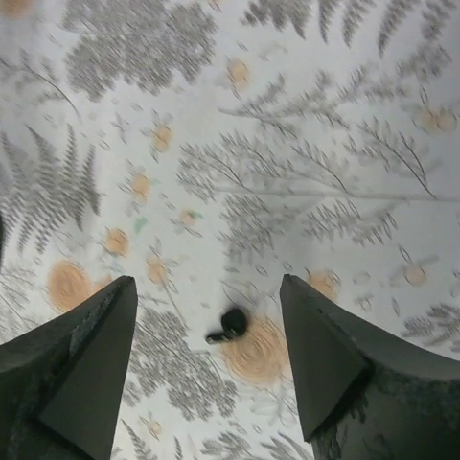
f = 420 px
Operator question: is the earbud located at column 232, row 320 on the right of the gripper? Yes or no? Yes
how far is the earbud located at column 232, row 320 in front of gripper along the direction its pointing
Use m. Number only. 0.038
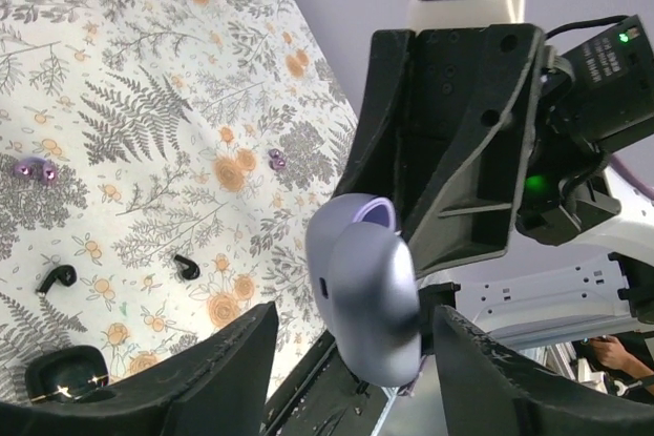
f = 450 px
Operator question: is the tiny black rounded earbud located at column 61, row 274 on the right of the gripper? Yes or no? No
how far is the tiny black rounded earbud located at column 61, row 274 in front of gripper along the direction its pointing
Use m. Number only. 0.139
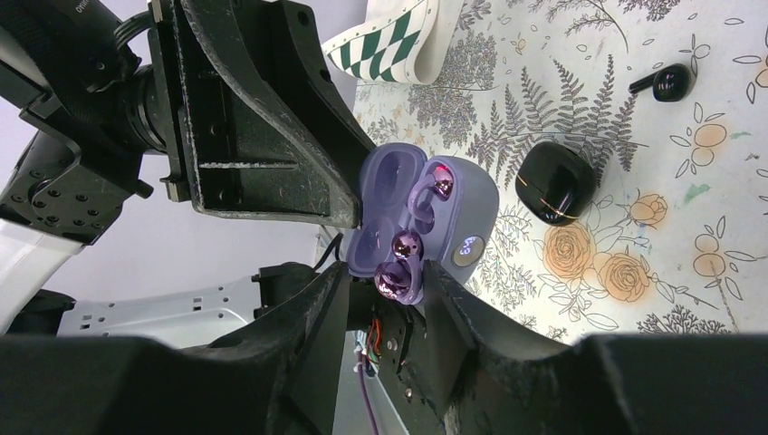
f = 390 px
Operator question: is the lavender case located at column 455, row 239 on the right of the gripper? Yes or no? Yes
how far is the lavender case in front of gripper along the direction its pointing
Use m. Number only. 0.008
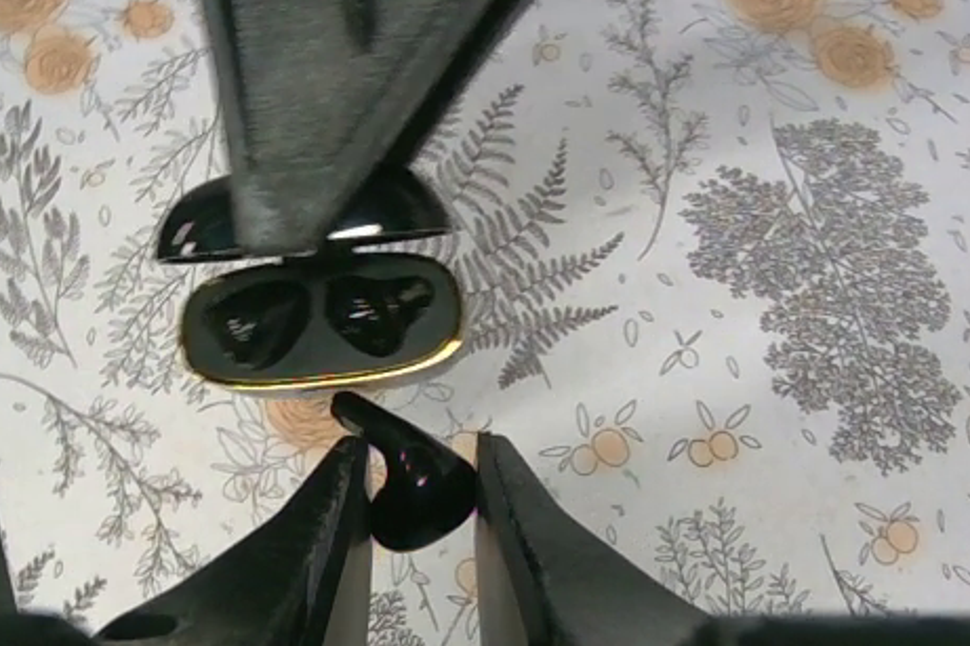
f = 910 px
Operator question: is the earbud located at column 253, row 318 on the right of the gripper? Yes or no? No
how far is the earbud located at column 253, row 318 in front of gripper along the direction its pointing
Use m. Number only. 0.027
